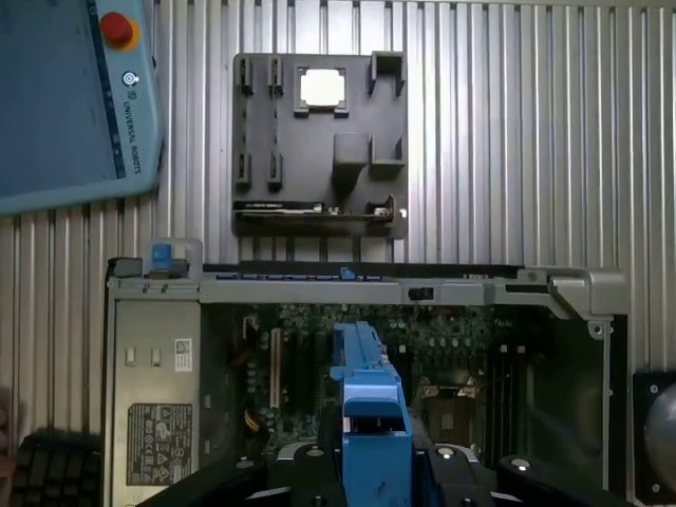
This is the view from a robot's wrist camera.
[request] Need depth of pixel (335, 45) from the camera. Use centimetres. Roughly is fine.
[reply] Pixel (335, 45) sits about 50 centimetres away.
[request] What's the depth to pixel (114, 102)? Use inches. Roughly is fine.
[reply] The camera is 18 inches from pixel (114, 102).
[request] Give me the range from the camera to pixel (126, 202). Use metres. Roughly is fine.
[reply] Estimated at 0.48 metres.
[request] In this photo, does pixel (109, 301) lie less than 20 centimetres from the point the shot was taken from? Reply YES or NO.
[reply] NO.
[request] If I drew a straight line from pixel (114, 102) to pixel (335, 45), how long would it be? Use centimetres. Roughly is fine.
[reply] That's roughly 26 centimetres.
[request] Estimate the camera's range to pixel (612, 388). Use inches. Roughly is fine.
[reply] Maybe 13 inches.
